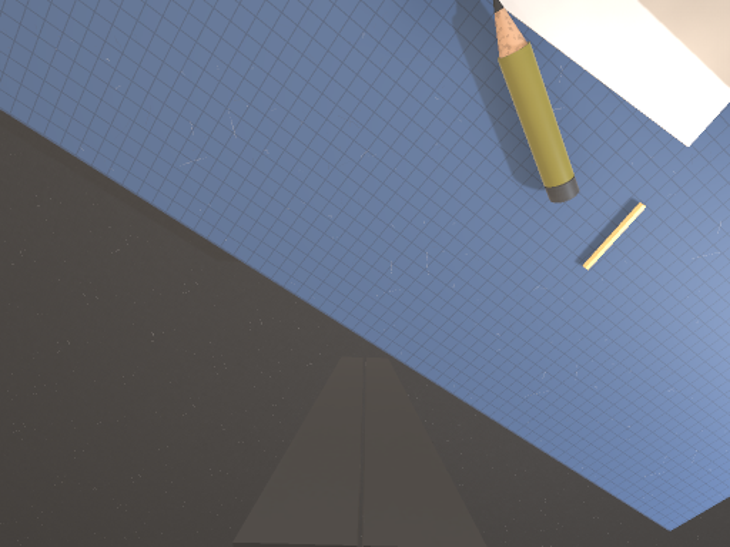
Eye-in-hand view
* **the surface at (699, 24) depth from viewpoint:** 25.6 cm
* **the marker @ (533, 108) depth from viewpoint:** 26.0 cm
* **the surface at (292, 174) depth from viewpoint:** 29.9 cm
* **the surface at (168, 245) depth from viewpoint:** 99.7 cm
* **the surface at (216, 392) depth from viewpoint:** 118.9 cm
